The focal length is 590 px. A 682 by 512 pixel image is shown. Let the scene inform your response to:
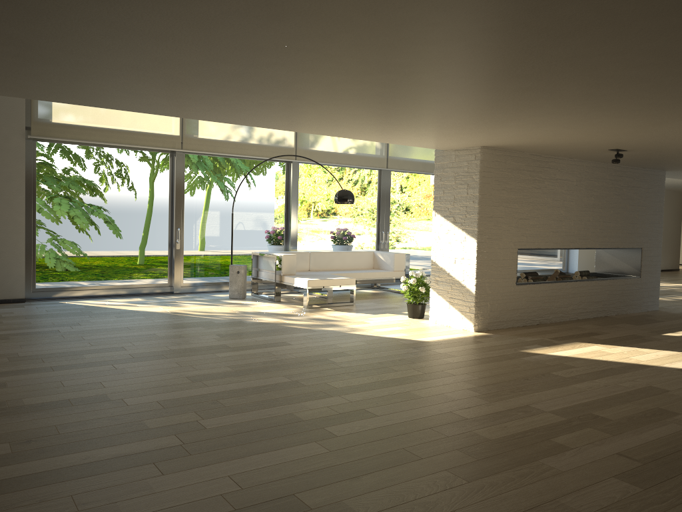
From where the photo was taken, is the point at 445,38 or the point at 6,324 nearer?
the point at 445,38

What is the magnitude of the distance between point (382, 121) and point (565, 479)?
307 centimetres

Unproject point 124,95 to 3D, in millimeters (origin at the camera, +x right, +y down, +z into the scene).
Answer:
(-1487, -1047, 4052)

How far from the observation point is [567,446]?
10.0 ft

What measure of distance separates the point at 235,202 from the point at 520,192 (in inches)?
175

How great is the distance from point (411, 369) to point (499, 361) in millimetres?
853

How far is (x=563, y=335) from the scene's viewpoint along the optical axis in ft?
20.3

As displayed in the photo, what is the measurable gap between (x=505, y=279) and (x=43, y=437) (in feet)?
15.9

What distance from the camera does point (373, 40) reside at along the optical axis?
8.77ft

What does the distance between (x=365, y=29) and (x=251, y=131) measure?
266 inches

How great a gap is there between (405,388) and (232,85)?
2.30 meters

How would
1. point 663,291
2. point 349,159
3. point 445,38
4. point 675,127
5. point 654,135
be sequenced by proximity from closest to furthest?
point 445,38 → point 675,127 → point 654,135 → point 349,159 → point 663,291

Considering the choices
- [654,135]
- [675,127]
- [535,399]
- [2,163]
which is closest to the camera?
[535,399]

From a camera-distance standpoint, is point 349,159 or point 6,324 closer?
point 6,324

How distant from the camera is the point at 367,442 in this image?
3.04 metres

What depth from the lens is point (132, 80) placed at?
141 inches

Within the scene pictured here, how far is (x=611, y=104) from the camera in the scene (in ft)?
12.8

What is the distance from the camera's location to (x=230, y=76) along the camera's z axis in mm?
3420

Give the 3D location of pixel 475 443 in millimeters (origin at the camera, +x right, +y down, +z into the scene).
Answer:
(696, 1012, 3064)

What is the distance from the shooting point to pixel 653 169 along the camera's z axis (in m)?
8.01

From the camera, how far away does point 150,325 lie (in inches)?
243

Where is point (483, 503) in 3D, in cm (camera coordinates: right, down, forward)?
(58, 104, 241)
